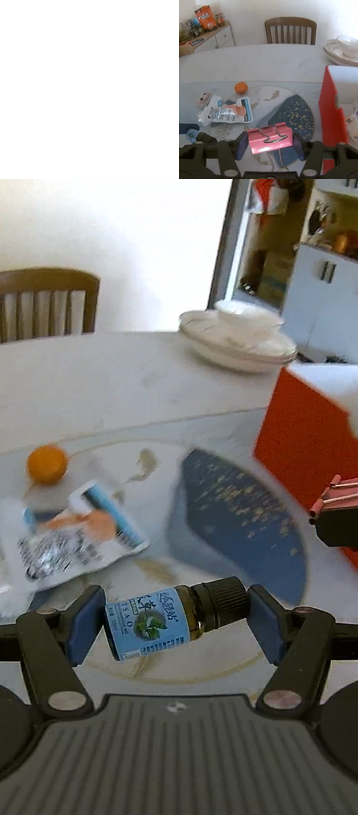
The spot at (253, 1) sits 1.01m from the camera.
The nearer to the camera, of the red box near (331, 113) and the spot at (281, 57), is the red box near (331, 113).
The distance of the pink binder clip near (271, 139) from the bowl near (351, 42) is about 0.48m.
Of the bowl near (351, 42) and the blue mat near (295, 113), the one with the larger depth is the bowl.
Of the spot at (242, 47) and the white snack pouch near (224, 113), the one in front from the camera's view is the white snack pouch near (224, 113).
